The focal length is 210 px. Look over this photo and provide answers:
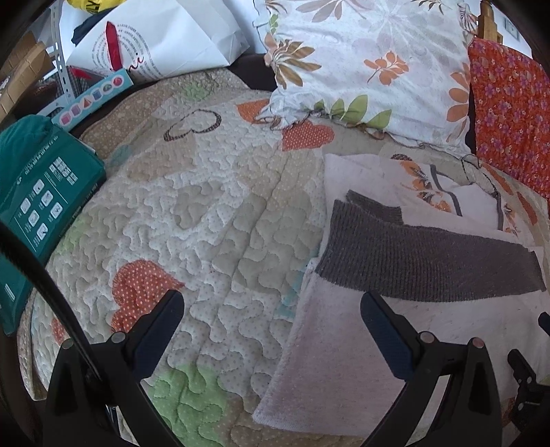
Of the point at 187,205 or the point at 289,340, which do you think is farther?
the point at 187,205

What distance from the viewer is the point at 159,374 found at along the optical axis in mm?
120

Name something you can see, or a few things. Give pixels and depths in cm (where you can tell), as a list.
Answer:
- teal box [37, 193]
- quilted bedspread [212, 213]: 21.3 cm
- white paper bag [162, 37]
- pastel toy box [93, 99]

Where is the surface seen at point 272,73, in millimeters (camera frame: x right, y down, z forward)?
(2, -367, 395)

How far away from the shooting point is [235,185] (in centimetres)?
23.7

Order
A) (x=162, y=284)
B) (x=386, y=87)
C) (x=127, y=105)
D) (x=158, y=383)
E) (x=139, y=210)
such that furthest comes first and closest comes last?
(x=127, y=105), (x=386, y=87), (x=139, y=210), (x=162, y=284), (x=158, y=383)

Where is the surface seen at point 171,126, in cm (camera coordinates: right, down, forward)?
(-19.4, -20.0, 33.8)

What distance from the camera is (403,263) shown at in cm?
16.1

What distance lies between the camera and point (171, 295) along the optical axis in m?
0.09

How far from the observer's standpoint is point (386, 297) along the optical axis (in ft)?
0.48

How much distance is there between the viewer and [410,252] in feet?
0.54

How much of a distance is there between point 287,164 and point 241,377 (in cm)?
24.2

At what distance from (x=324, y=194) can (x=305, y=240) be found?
68 millimetres

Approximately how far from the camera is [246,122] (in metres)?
0.32

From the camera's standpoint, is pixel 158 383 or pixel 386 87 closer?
pixel 158 383

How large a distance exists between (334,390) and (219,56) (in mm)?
617

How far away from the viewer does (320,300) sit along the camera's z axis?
153 mm

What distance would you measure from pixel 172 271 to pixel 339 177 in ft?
0.66
